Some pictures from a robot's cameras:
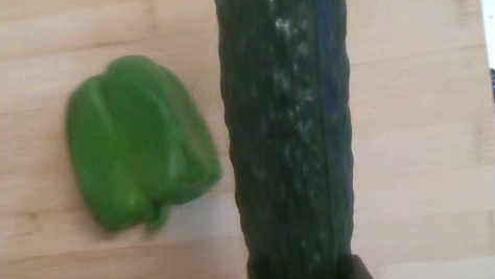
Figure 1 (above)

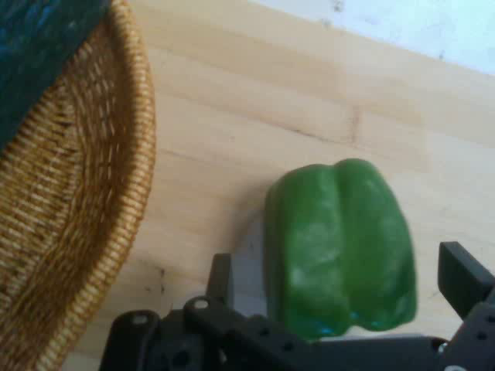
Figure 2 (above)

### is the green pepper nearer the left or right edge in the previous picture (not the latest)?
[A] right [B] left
[B]

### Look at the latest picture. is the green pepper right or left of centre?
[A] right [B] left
[A]

